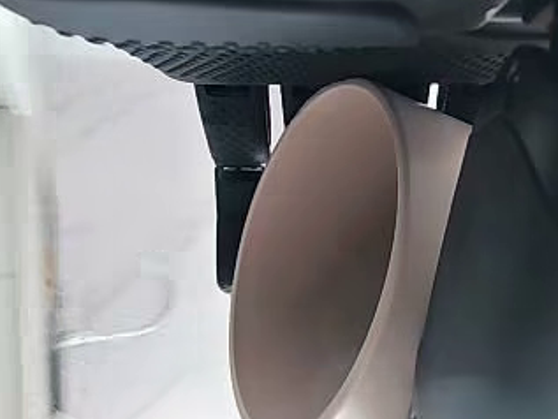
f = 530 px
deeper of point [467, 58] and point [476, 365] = point [467, 58]
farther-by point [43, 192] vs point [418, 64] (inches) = 45
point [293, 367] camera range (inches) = 5
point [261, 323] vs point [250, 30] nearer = point [250, 30]
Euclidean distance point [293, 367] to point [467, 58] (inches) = 3
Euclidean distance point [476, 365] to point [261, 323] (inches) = 3
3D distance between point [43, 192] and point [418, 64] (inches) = 49
